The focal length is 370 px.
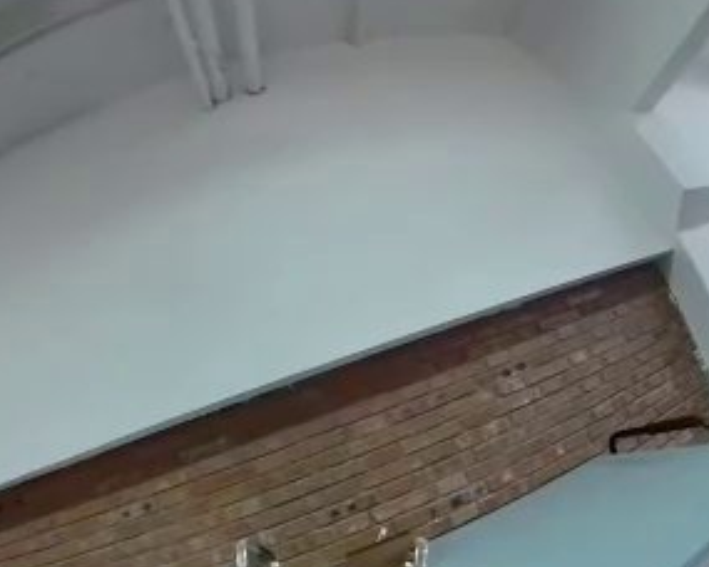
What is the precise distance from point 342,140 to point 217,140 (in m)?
0.503

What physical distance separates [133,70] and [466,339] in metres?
1.885

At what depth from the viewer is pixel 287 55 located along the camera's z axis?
1.854 meters

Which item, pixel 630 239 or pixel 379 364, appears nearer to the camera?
pixel 379 364

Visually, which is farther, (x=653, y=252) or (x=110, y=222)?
(x=653, y=252)

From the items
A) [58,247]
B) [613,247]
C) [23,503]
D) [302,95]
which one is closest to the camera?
[23,503]

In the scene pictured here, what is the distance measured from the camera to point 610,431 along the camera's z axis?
1.215m

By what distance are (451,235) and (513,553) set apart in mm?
1053

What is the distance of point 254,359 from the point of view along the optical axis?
1.089m

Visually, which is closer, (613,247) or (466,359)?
(466,359)

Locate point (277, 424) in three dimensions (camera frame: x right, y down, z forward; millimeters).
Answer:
(-251, 447, 1127)

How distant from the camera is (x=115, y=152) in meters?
1.465

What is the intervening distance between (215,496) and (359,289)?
0.820 meters

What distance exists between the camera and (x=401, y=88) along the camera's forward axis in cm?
178.8

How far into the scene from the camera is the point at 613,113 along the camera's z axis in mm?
1756

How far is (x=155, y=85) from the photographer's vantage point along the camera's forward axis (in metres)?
1.693

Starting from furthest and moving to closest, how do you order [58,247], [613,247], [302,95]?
[302,95]
[613,247]
[58,247]

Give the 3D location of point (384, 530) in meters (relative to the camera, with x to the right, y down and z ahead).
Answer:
(0.093, 0.678, 0.880)

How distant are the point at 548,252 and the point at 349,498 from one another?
1.169 m

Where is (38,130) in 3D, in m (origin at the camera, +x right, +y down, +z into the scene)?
(-1.482, -0.846, 1.505)

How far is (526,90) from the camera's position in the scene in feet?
6.328

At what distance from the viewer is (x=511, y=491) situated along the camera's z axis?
42.61 inches

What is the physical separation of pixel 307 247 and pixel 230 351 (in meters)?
0.440
